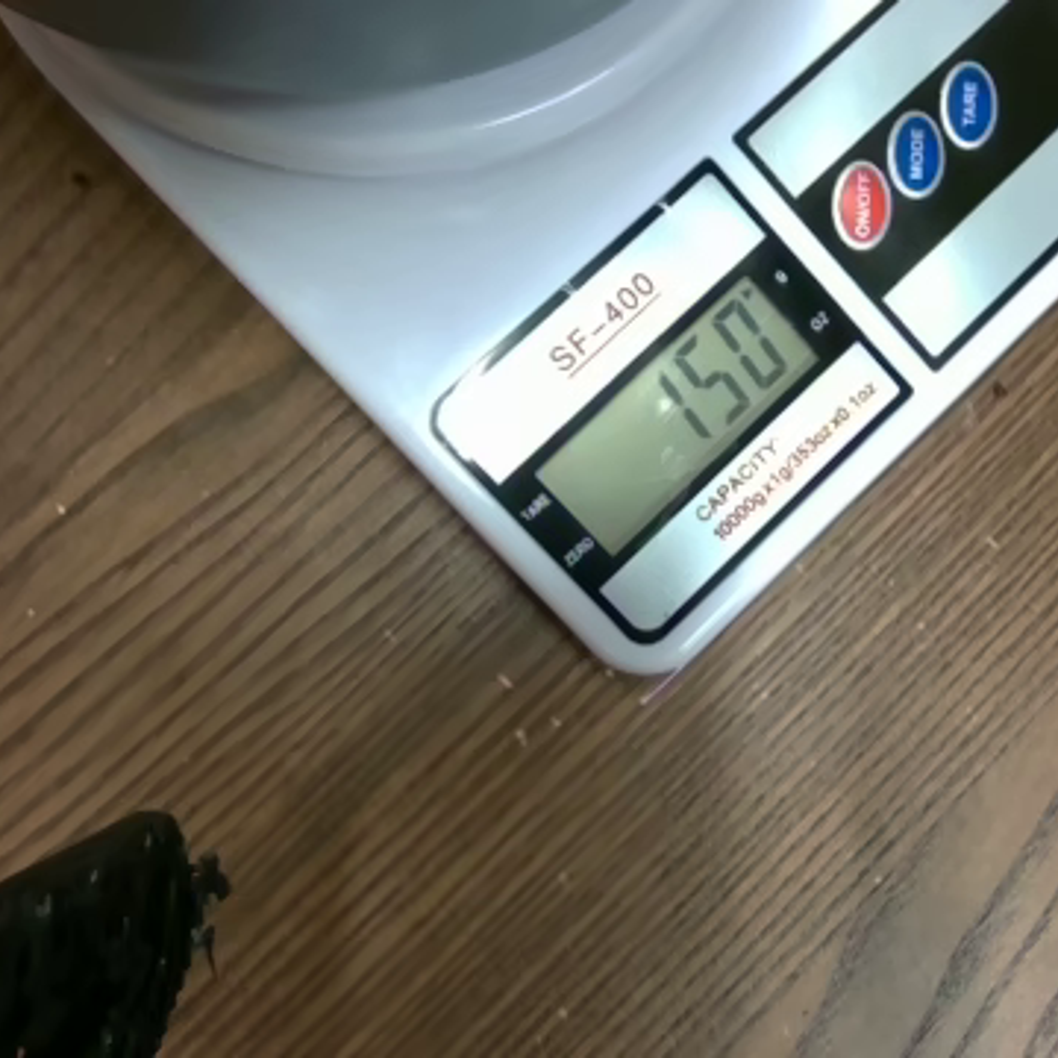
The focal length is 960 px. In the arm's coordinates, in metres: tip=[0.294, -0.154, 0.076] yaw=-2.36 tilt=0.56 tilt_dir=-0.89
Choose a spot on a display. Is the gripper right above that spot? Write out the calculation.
Display: pixel (736, 362)
Spot straight below the gripper: (632, 755)
Error right in the picture ~ 0.017 m
Error up in the picture ~ 0.069 m
Picture right, in the arm's axes = (cos(yaw), sin(yaw)) = (cos(-2.36), sin(-2.36)) = (-0.710, -0.704)
Picture up, in the arm's axes = (-sin(yaw), cos(yaw)) = (0.704, -0.710)
Move = error right * picture right + error up * picture up = 0.017 * (-0.710, -0.704) + 0.069 * (0.704, -0.710) = (0.037, -0.061) m
New position = tip + move = (0.294, -0.154) + (0.037, -0.061) = (0.331, -0.215) m
Distance to move = sqrt(0.037**2 + (-0.061)**2) = 0.071 m
Lined up (within 0.02 m)? 0.071 >= 0.02, so no
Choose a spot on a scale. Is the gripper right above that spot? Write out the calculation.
Scale: pixel (656, 260)
Spot straight below the gripper: (632, 755)
Error right in the picture ~ 0.003 m
Error up in the picture ~ 0.086 m
Picture right, in the arm's axes = (cos(yaw), sin(yaw)) = (cos(-2.36), sin(-2.36)) = (-0.710, -0.704)
Picture up, in the arm's axes = (-sin(yaw), cos(yaw)) = (0.704, -0.710)
Move = error right * picture right + error up * picture up = 0.003 * (-0.710, -0.704) + 0.086 * (0.704, -0.710) = (0.058, -0.063) m
New position = tip + move = (0.294, -0.154) + (0.058, -0.063) = (0.352, -0.217) m
Distance to move = sqrt(0.058**2 + (-0.063)**2) = 0.086 m
Lined up (within 0.02 m)? 0.086 >= 0.02, so no
